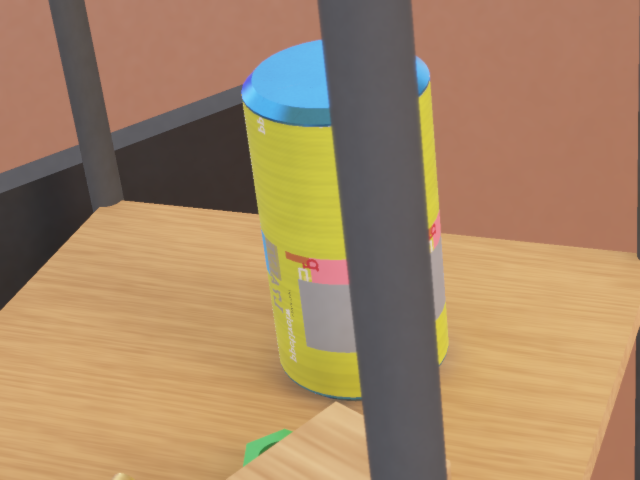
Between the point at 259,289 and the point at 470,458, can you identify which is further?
the point at 259,289

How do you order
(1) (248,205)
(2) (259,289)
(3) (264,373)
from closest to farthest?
1. (3) (264,373)
2. (2) (259,289)
3. (1) (248,205)

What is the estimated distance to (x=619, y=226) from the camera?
275.2 centimetres

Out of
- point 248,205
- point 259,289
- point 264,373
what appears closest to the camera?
point 264,373

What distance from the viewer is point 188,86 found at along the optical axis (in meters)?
3.51

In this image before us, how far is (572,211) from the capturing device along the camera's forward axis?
9.245ft

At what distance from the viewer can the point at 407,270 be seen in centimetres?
26.2

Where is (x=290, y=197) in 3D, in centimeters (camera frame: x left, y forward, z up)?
(1.0, 49.8, 1.5)

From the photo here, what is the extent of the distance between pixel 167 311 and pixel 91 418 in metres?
0.07

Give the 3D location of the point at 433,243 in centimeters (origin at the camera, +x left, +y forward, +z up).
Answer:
(-4.1, 52.2, -0.1)

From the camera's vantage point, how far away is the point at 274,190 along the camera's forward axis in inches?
19.77

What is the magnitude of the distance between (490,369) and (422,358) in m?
0.28

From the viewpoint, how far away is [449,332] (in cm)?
57.4

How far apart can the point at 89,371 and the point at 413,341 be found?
1.072ft

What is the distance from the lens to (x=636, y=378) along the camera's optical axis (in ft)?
2.09

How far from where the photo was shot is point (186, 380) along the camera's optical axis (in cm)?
56.4

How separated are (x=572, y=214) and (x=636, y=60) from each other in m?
0.72

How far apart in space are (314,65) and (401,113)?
10.48 inches

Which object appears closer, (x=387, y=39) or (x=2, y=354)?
(x=387, y=39)

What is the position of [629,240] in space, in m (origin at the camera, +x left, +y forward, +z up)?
(-0.579, 2.706, -0.001)

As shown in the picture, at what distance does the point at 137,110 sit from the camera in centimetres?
342.2

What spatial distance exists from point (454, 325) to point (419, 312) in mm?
312
